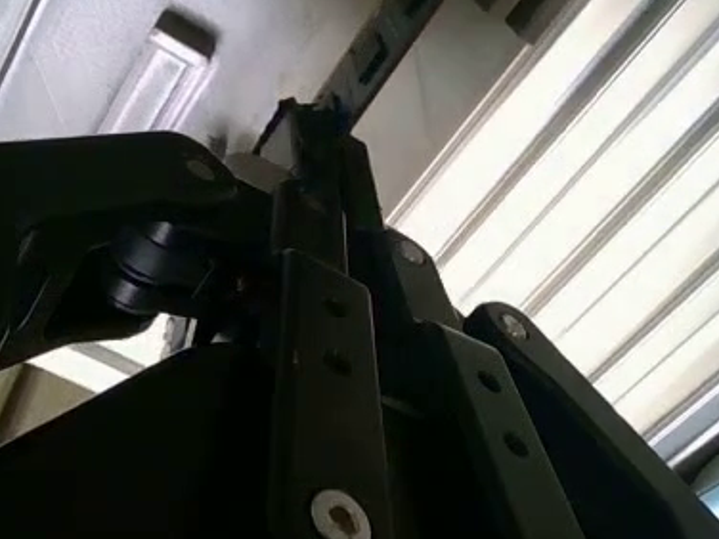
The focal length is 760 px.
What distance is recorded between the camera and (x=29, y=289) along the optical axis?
0.09 m

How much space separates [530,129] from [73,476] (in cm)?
19.4

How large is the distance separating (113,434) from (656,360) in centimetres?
25.5

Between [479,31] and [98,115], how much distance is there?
0.361 ft

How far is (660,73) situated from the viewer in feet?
0.74

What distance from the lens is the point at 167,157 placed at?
10.6cm

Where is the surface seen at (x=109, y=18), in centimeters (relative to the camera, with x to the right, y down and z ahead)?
(-6.8, -6.8, 19.4)

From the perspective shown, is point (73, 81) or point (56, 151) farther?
point (73, 81)

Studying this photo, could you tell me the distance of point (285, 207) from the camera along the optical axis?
113 mm

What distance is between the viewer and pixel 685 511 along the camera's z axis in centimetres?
9.4

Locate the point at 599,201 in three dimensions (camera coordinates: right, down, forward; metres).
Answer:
(0.076, -0.022, 0.249)

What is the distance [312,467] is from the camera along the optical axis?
6.8 cm

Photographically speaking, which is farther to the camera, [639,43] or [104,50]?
[639,43]

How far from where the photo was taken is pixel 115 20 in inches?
7.67

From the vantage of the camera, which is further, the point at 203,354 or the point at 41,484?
the point at 203,354

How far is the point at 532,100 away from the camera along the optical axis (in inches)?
8.94

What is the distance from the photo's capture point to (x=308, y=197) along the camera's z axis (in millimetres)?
121

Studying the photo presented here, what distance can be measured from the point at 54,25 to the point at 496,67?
0.12m

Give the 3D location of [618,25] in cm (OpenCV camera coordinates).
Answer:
(7.3, -6.9, 21.6)

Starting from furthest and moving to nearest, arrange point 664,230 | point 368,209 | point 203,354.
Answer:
point 664,230, point 368,209, point 203,354

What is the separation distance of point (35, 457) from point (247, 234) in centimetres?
5.0

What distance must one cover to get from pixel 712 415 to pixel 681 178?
10.8 cm

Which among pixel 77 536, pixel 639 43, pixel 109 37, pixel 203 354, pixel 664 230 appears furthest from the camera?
pixel 664 230
